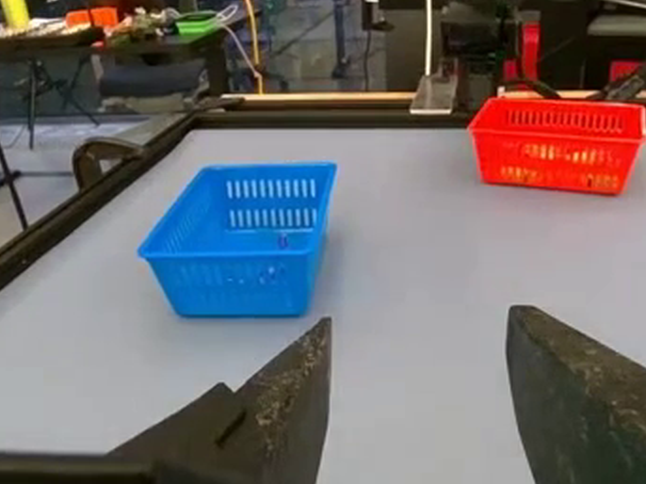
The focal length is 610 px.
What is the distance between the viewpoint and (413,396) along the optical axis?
332mm

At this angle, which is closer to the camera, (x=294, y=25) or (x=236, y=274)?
(x=236, y=274)

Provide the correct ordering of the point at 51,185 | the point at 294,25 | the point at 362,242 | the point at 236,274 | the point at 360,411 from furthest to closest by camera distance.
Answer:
the point at 294,25 > the point at 51,185 > the point at 362,242 > the point at 236,274 > the point at 360,411

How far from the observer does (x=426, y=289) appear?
1.390 ft

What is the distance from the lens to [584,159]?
518 millimetres

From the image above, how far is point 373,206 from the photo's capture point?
21.63 inches

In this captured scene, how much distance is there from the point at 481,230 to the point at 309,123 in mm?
341

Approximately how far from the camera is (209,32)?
202.0 cm

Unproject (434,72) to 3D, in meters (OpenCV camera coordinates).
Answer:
(0.155, -0.236, 0.837)

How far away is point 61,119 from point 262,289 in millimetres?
3443

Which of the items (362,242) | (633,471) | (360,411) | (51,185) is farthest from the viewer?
(51,185)

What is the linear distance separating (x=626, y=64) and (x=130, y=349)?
82.6cm

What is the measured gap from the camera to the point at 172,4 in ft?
7.448

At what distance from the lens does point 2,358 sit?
0.396 metres

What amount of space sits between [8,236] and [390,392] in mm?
2522

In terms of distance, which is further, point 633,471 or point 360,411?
point 360,411

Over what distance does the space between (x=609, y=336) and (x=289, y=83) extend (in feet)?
10.172

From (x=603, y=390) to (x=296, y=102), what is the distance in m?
0.787

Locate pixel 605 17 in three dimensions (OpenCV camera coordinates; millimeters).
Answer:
(434, -344, 905)

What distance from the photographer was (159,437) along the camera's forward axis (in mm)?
61

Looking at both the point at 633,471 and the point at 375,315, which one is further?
the point at 375,315

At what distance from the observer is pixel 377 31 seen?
115.1cm

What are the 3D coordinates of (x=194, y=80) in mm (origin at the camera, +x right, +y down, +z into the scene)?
(-499, -635, 2400)
